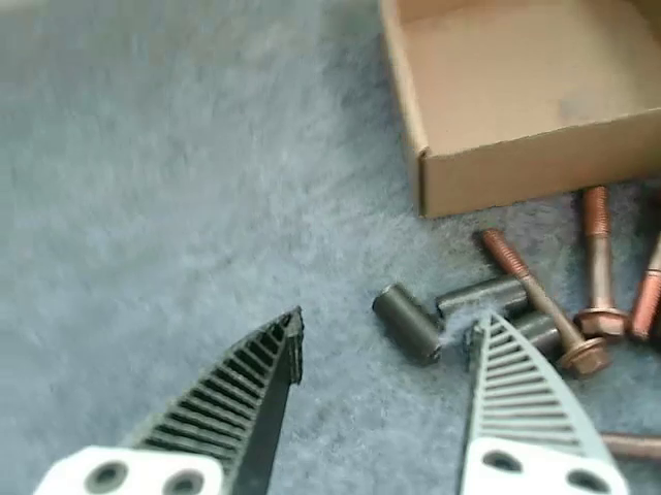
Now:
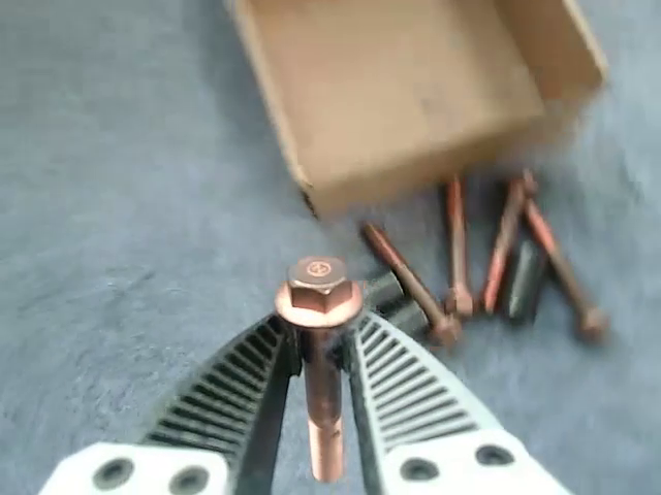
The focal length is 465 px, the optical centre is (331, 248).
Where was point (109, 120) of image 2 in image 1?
[220, 114]
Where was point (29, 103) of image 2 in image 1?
[149, 96]
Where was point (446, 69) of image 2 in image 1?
[585, 78]
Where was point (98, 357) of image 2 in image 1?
[159, 338]
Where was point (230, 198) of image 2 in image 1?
[328, 191]
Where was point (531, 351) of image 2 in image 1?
out of view
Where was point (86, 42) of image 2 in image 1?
[212, 49]
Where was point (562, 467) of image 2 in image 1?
out of view
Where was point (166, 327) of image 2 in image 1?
[238, 315]
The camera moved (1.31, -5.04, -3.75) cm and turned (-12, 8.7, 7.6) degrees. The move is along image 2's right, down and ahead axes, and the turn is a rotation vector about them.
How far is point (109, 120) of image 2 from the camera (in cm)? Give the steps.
Match in image 1: (220, 114)
Lens distortion: small
With the camera's turn undone = (220, 114) rotated by (12, -8.7, -7.6) degrees = (101, 13)
Parallax in y = 13 - 120 = -107 px
Pixels from centre = 13 - 248 = -235 px
Depth = (focal length * move down - pixels from centre * move ahead) / parallax = (465 * (-5.04) - (-235) * (-3.75)) / (-107) = (-2343.6 - 881.25) / (-107) = -3224.85 / (-107) = 30.1 cm
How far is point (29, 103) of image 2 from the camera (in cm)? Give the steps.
Match in image 1: (149, 96)
Lens distortion: small
With the camera's turn undone = (149, 96) rotated by (12, -8.7, -7.6) degrees = (8, -4)
Parallax in y = -4 - 103 = -107 px
Pixels from centre = -4 - 248 = -252 px
Depth = (focal length * move down - pixels from centre * move ahead) / parallax = (465 * (-5.04) - (-252) * (-3.75)) / (-107) = (-2343.6 - 945) / (-107) = -3288.6 / (-107) = 30.7 cm
